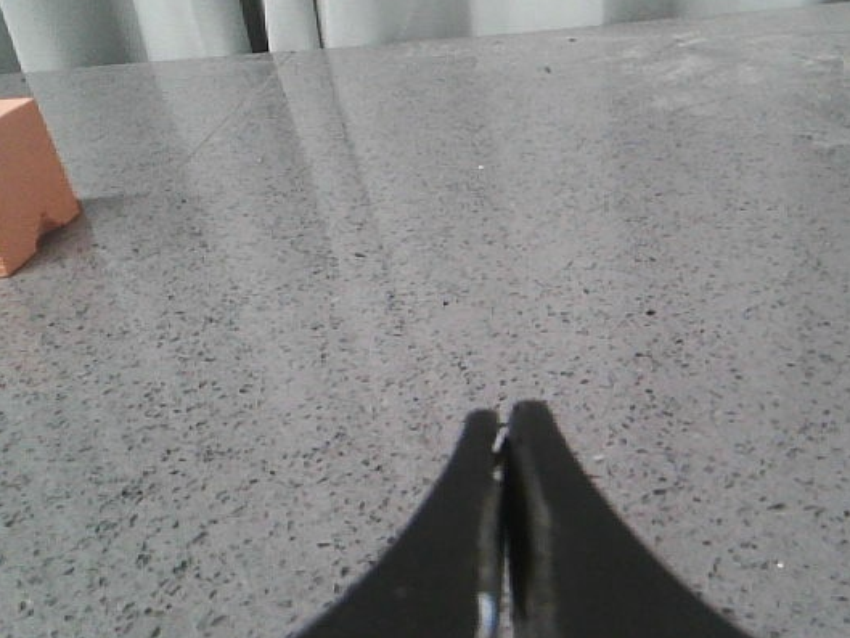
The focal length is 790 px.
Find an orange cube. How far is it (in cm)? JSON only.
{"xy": [29, 187], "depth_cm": 35.9}
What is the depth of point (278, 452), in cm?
23.0
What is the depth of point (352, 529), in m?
0.203
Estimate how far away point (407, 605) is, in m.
0.067
